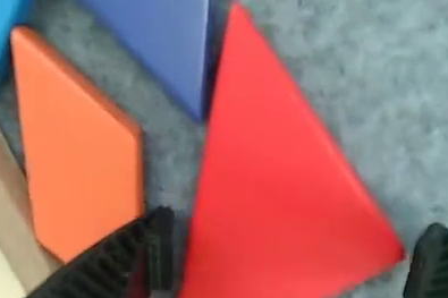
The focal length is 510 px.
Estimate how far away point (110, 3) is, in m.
0.099
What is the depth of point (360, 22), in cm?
10.7
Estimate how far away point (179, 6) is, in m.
0.101
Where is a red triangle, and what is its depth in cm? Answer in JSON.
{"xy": [288, 231], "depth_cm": 11.1}
